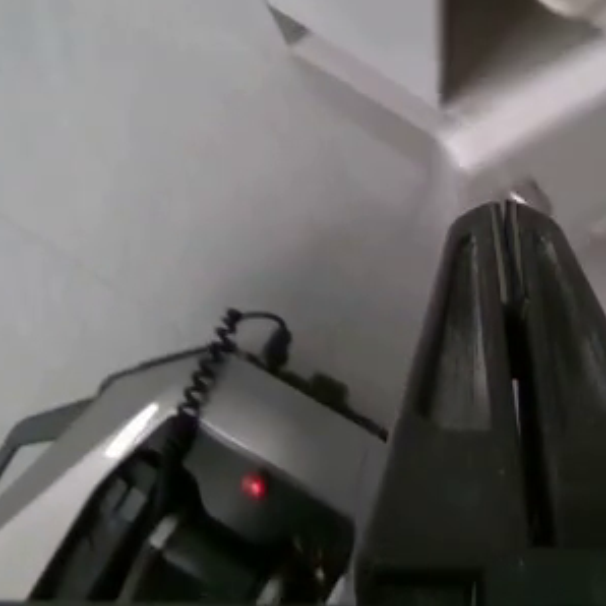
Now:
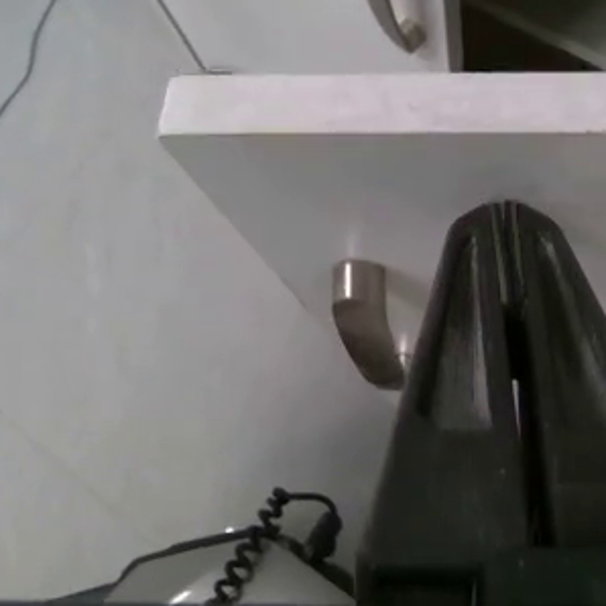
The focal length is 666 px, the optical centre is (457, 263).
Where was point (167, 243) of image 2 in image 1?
[124, 44]
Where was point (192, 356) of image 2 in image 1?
[163, 155]
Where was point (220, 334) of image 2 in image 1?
[188, 134]
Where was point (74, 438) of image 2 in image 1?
[59, 232]
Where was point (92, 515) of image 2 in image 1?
[87, 299]
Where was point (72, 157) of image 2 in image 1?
out of view
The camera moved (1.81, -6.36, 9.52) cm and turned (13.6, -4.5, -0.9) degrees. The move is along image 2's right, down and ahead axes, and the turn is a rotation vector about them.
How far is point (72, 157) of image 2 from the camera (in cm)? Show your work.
In image 1: out of view, so can't triangulate
Depth ≈ 109.6 cm
